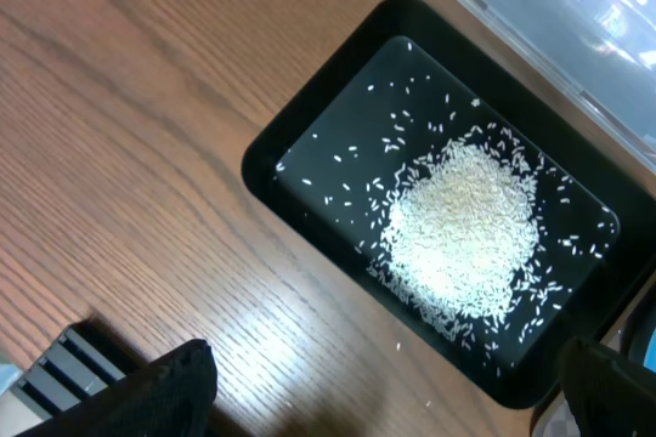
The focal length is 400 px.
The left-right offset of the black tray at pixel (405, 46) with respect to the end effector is 0.016m right.
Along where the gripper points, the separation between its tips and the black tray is 0.281m.
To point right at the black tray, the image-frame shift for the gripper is up.
